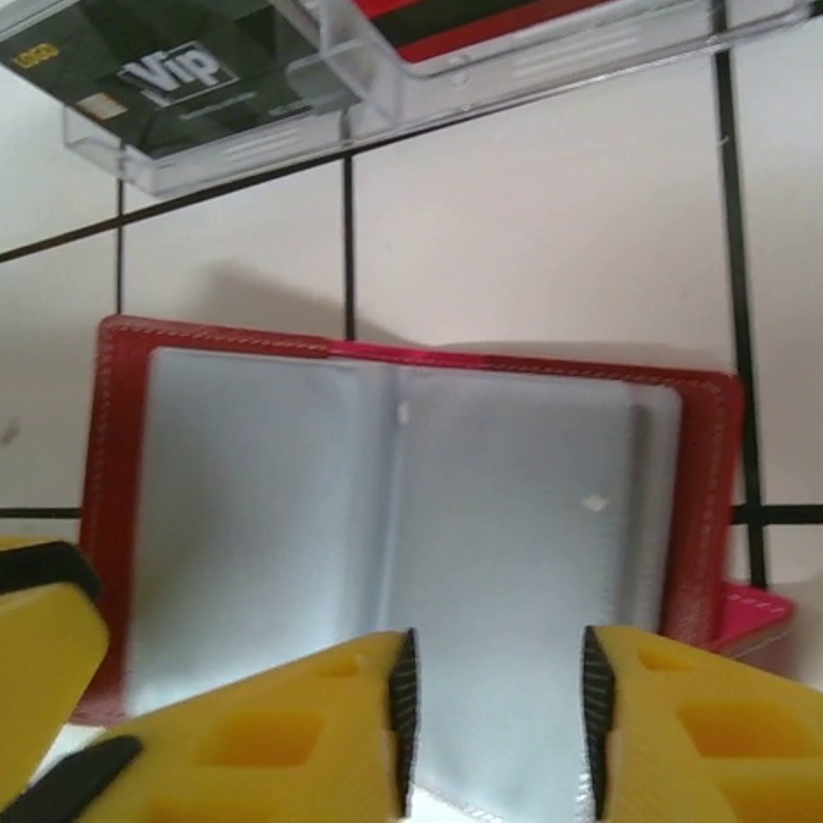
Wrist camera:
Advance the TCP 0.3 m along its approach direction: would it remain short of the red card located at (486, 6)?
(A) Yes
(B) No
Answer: (B)
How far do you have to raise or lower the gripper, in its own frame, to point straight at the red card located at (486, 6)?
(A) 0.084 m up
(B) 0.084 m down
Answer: (A)
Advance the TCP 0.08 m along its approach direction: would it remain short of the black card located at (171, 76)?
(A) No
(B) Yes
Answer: (B)
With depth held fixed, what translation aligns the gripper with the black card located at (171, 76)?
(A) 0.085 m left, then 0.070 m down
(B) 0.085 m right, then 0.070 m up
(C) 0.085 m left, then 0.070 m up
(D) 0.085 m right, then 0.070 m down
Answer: (C)
